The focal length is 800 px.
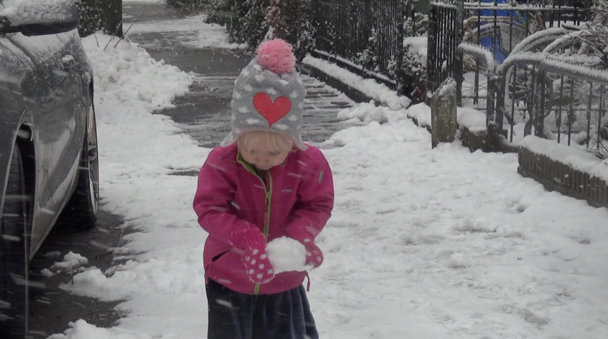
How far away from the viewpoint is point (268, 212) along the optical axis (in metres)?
2.70

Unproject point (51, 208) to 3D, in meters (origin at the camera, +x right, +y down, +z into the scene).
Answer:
(-1.27, 0.20, 4.05)

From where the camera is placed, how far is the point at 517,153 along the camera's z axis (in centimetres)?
676

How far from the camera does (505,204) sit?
5.61 metres

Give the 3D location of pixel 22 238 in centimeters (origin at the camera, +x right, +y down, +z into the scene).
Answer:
(-115, 28, 329)

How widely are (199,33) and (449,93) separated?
16.1 metres

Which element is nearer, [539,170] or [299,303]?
[299,303]

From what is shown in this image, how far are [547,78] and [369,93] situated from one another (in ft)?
12.8

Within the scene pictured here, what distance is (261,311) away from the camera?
2811mm

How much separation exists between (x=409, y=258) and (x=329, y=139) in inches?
148

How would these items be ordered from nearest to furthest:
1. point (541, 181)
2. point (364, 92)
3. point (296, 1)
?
1. point (541, 181)
2. point (364, 92)
3. point (296, 1)

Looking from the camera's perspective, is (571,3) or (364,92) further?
(364,92)

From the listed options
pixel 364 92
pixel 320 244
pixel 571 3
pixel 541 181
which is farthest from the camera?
pixel 364 92

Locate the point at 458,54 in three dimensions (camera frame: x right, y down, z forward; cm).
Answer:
(153, -115, 799)

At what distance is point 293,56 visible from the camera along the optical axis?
2723 millimetres

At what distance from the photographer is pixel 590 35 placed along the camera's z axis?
6055mm

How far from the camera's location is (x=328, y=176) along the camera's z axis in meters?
2.74

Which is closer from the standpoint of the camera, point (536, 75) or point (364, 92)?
point (536, 75)

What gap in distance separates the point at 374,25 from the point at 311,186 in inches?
331

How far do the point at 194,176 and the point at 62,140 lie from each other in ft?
8.88

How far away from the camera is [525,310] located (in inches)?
153

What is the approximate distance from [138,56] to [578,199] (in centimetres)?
943

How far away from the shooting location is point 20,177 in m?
3.37
